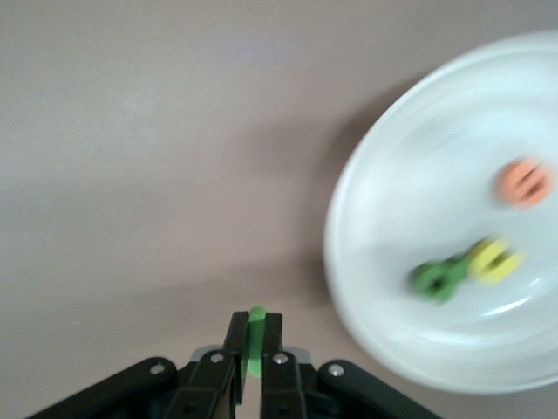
> What is the depth value of pixel <539, 61>?
[a] 11.2 centimetres
[b] 16.6 centimetres
[c] 7.5 centimetres
b
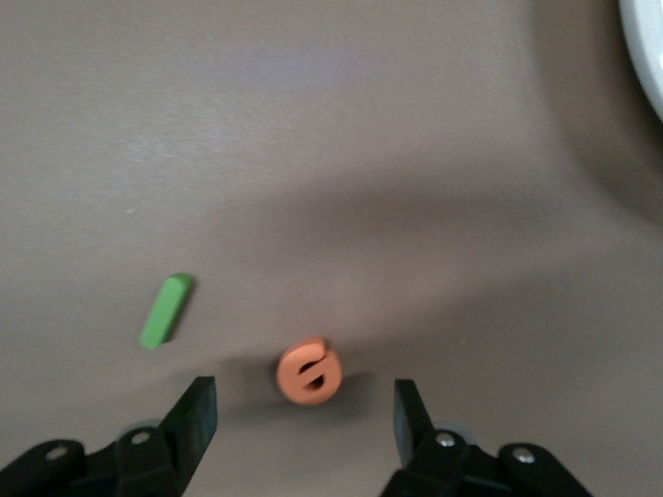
> What is the depth value of pixel <368, 358>?
[a] 17.0 centimetres
[b] 10.0 centimetres
a
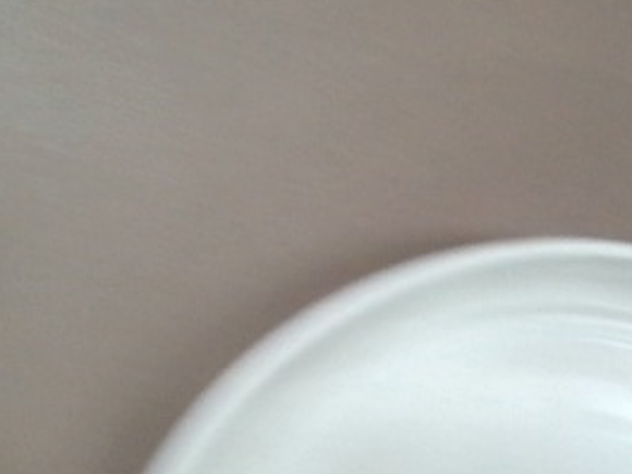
> What is the depth value of pixel <561, 228>?
[a] 11.6 centimetres
[b] 21.3 centimetres
b
